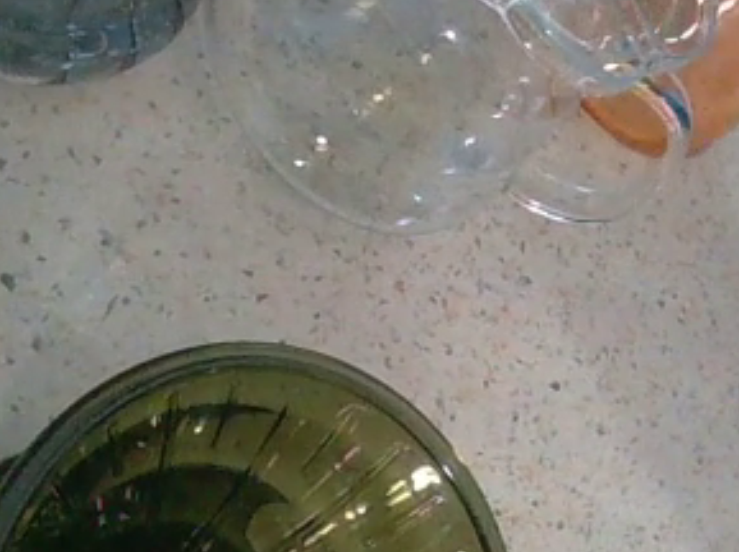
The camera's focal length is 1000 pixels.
Q: Between pixel (198,353) and pixel (303,491), what's closest to the camera?
A: pixel (198,353)
Q: Is pixel (223,75) farther from the camera than pixel (62,14)? True or false?
A: true
Q: Ranking pixel (696,422) and pixel (282,129) by distance from the camera, which comes out farther?
A: pixel (696,422)
